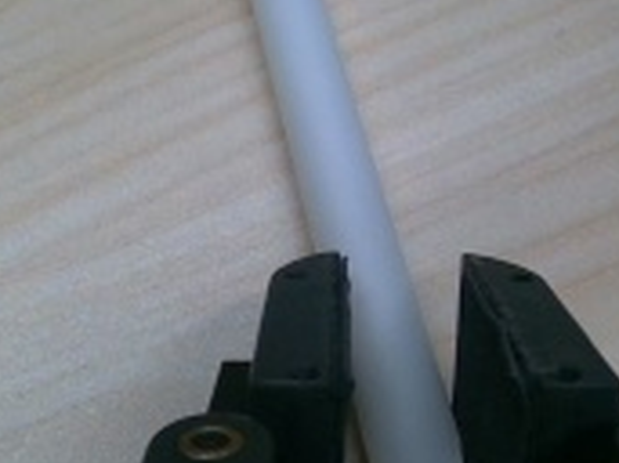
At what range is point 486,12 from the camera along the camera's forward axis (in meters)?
0.15

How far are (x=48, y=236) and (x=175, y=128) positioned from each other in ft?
0.09

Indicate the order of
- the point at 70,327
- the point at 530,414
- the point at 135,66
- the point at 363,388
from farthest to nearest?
1. the point at 135,66
2. the point at 70,327
3. the point at 363,388
4. the point at 530,414

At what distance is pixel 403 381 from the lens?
0.09 meters

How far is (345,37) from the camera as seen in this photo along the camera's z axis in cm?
14.3

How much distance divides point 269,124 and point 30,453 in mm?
63

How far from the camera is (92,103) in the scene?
0.13 meters

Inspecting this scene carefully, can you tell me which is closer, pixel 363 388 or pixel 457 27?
pixel 363 388

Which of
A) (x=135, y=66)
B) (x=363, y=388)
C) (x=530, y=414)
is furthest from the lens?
(x=135, y=66)

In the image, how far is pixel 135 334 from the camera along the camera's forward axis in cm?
11.4

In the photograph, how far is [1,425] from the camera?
0.350ft

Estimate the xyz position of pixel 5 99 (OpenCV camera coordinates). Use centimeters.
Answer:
(-5.0, -2.2, 13.4)

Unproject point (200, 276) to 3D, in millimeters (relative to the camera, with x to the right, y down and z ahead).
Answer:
(-16, 7, 119)

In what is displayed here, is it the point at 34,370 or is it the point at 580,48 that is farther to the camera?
the point at 580,48

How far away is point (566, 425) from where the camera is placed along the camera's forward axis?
2.77 inches

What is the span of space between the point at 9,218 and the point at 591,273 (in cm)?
9.1

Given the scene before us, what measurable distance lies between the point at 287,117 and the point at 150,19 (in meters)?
0.03

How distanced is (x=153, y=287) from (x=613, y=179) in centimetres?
7.7

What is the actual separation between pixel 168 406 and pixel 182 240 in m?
0.03

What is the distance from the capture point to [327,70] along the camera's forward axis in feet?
0.43

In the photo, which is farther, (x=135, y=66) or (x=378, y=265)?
(x=135, y=66)

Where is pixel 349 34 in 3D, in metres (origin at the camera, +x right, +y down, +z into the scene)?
(0.007, -0.035, 0.143)

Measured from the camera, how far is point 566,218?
0.13 meters
